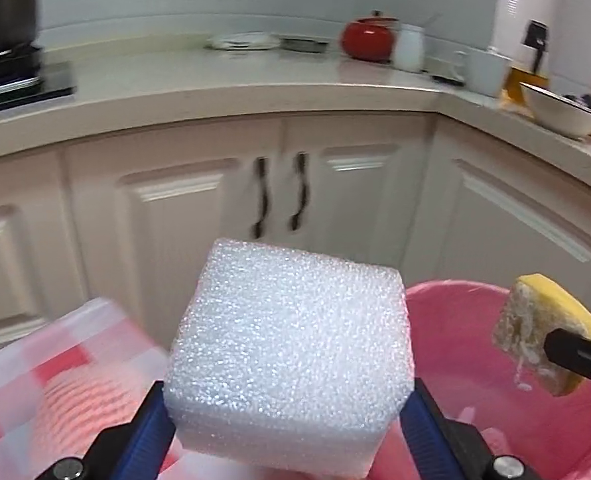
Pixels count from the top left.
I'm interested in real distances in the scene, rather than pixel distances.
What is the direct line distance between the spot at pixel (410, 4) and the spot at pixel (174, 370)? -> approx. 110.8 cm
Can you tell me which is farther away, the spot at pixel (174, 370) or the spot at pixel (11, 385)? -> the spot at pixel (11, 385)
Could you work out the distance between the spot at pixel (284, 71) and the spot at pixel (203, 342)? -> approx. 57.0 cm
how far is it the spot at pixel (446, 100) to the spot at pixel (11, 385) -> approx. 71.7 cm
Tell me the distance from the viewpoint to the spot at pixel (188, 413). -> approx. 9.9 cm
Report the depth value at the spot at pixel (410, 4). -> approx. 92.4 cm
